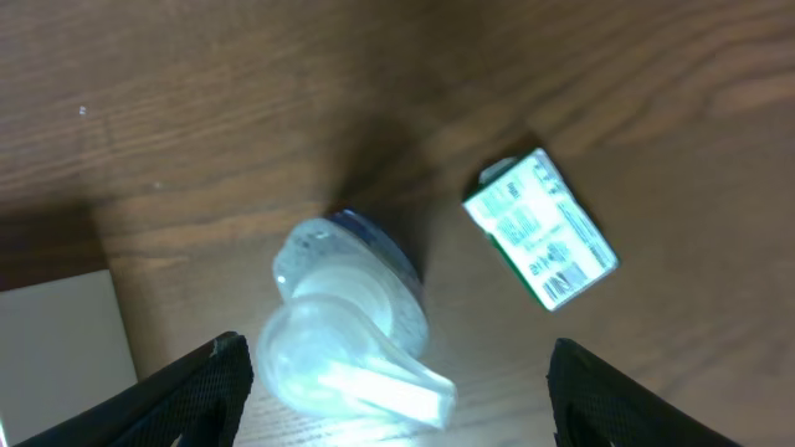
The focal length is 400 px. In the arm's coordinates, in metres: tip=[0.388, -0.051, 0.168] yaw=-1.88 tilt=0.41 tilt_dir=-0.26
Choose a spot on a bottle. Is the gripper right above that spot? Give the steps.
Bottle: pixel (343, 337)
Going straight down, the gripper lands at: (394, 342)
Error right in the picture ~ -0.013 m
Error up in the picture ~ 0.002 m
Picture right, in the arm's axes = (cos(yaw), sin(yaw)) = (cos(-1.88), sin(-1.88)) = (-0.304, -0.953)
Picture up, in the arm's axes = (-sin(yaw), cos(yaw)) = (0.953, -0.304)
Move = error right * picture right + error up * picture up = -0.013 * (-0.304, -0.953) + 0.002 * (0.953, -0.304) = (0.006, 0.012) m
Target = tip + move = (0.388, -0.051) + (0.006, 0.012) = (0.394, -0.039) m
Length of the move = sqrt(0.006**2 + 0.012**2) = 0.013 m
Lined up (within 0.02 m)? 0.013 < 0.02, so yes
